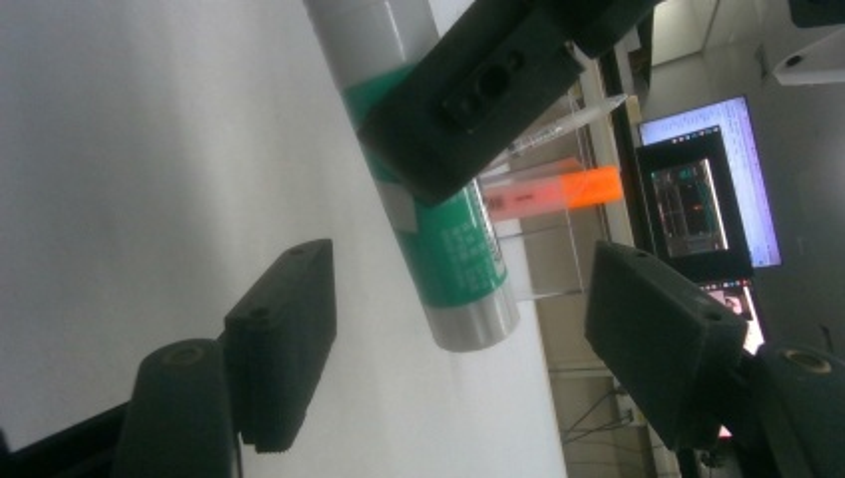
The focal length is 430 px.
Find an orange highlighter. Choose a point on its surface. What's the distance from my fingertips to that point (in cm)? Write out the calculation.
Where the fingertips would meet: at (456, 264), depth ≈ 11.2 cm
Orange highlighter: at (584, 188), depth ≈ 29.8 cm
Ahead = object depth - fingertip depth = 29.8 - 11.2 = 18.6 cm
Right of the fingertips ≈ 10.3 cm
Down from the fingertips ≈ -4.1 cm
Total distance = sqrt(ahead^2 + right^2 + down^2) = sqrt(18.6^2 + 10.3^2 + (-4.1)^2) = 21.7 cm
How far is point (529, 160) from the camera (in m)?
0.28
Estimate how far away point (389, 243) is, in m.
0.24
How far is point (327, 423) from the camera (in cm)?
17.5
